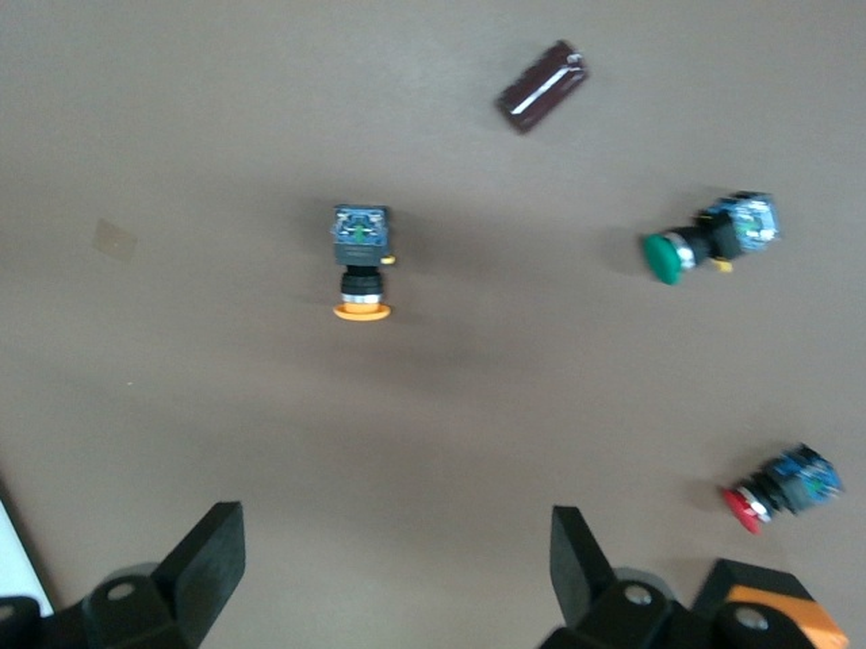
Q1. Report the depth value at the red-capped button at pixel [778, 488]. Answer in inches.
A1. 16.3 inches

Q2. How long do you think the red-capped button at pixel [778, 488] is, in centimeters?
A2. 8.2 centimeters

